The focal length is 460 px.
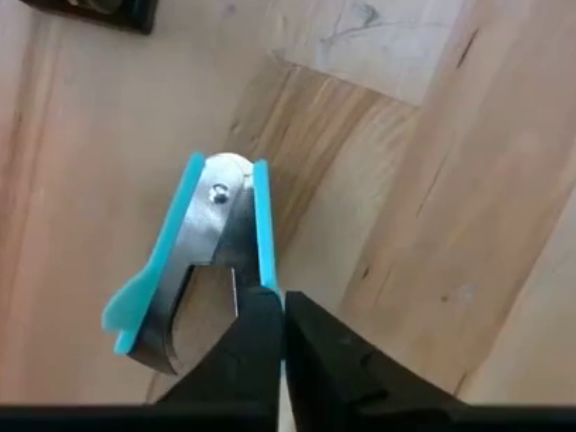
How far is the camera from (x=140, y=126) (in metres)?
0.146

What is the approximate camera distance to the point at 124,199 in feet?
0.496

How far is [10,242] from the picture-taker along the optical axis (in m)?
0.152

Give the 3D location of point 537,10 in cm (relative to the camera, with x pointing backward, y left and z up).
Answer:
(-14.4, -7.3, 6.0)

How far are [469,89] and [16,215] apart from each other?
15.5cm

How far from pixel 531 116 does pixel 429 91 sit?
0.033 meters

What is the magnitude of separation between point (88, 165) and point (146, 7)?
0.177 feet

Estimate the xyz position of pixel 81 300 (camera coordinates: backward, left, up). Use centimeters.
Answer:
(-15.8, 7.5, -3.1)

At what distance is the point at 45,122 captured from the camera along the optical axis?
144 millimetres

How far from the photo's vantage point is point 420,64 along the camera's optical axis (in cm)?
14.6

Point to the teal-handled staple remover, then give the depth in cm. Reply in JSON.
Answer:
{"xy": [206, 247], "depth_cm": 13.8}

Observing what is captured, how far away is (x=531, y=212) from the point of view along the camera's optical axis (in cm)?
15.7

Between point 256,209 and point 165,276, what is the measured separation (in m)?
0.035

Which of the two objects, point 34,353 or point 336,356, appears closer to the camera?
point 336,356

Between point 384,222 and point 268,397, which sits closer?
point 268,397

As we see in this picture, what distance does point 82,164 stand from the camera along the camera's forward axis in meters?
0.148

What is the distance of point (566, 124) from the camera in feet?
0.497
